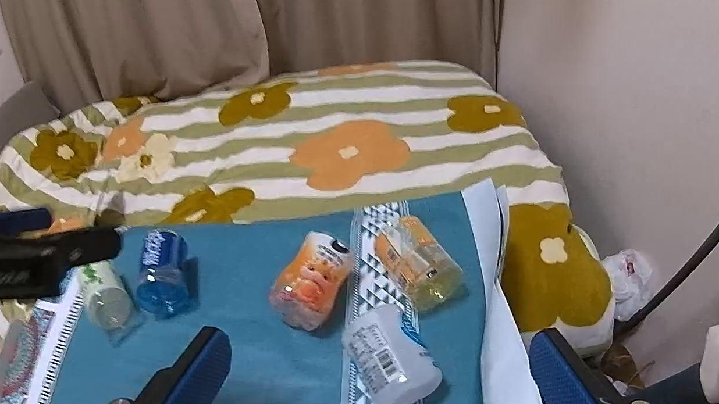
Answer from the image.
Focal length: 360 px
For the amber cup at column 420, row 265 to get to the orange cup at column 309, row 279, it must be dragged across the image to the left.
The photo shows the blue cup at column 162, row 271, relative to the amber cup at column 420, row 265, on the left.
Relative to the orange cup at column 309, row 279, the green-white cup at column 106, row 291 is on the left in the image.
